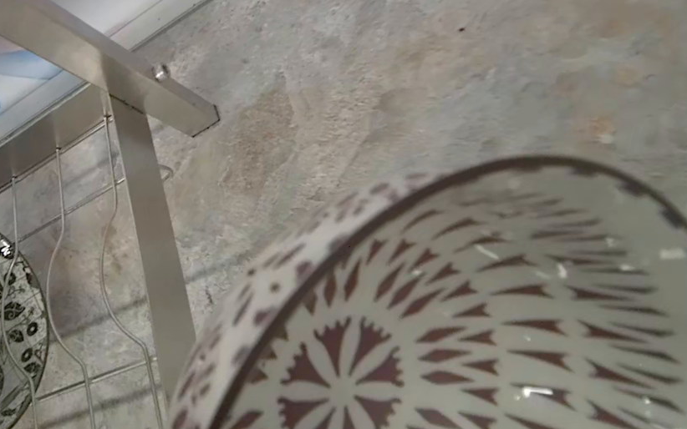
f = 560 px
Query: Determine the additional camera distance of the spot at pixel <68, 299> over the spot at pixel <470, 5>. Measure in mm.
Result: 48 mm more distance.
Query: Give me the direct distance from the spot at pixel <145, 360> to the spot at pixel <56, 252>. Measure in mm.
Result: About 96 mm.
Query: What distance is the spot at pixel <445, 73> from the camera at? Measure in mm.
Result: It's 266 mm away.
